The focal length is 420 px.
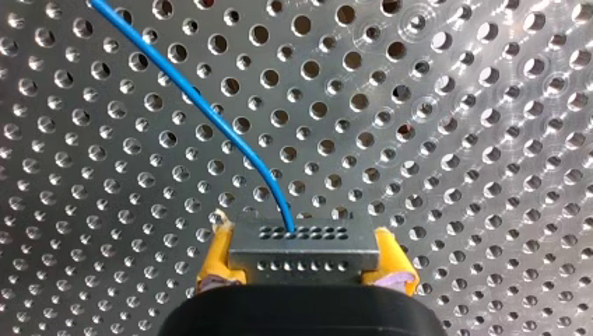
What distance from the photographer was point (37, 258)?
259 mm

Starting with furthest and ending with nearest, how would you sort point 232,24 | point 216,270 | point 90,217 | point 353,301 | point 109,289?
1. point 109,289
2. point 90,217
3. point 232,24
4. point 216,270
5. point 353,301

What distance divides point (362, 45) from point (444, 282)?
0.145 metres

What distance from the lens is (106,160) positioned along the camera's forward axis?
0.743 ft

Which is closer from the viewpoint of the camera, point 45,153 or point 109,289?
point 45,153

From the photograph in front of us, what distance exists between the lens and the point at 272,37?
194 mm

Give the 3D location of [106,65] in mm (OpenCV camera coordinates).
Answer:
(-92, -55, 205)

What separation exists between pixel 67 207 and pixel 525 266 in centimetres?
26.3

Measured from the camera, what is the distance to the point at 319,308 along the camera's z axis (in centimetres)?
8.8

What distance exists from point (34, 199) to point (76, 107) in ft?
0.217

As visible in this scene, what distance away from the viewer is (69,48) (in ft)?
0.663

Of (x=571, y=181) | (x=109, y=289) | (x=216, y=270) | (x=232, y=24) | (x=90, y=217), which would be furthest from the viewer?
(x=109, y=289)

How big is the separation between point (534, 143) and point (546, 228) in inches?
2.02

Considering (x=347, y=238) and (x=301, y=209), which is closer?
(x=347, y=238)

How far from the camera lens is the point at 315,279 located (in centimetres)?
12.5

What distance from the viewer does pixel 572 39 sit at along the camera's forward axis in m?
0.187

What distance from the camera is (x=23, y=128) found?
0.221 meters

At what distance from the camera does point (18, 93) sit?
213 mm

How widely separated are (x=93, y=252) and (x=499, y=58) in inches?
9.64

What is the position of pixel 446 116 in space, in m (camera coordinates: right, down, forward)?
(0.072, -0.031, 0.206)

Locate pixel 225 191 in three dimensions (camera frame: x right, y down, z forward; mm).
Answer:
(-40, 6, 230)

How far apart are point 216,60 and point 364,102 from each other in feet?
0.244
